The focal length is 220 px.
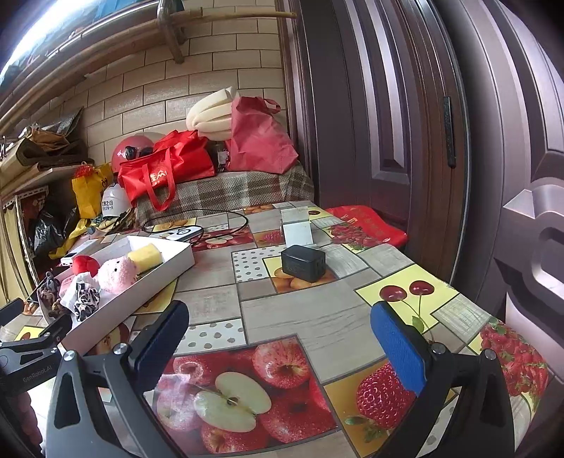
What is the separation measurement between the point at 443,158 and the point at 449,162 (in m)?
0.016

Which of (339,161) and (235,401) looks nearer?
(235,401)

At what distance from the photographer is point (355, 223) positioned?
0.744m

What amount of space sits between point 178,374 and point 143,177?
2.518 ft

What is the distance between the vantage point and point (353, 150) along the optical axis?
2.705 ft

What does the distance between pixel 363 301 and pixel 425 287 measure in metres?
0.098

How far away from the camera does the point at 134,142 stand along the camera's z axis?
75.3cm

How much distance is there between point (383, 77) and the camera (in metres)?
0.525

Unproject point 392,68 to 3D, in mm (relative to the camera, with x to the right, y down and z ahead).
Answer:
(367, -553, 466)

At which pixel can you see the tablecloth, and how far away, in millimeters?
(317, 317), 246 millimeters

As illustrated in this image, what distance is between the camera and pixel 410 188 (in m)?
0.570

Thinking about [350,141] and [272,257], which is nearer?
[272,257]

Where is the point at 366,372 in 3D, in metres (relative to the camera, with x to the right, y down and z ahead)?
(0.080, 0.123, 0.162)

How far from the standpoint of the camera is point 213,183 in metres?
0.781

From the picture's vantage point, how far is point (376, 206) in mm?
766

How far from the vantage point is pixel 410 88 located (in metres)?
0.438

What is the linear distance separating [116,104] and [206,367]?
4.478 ft

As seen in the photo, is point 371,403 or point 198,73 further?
point 198,73
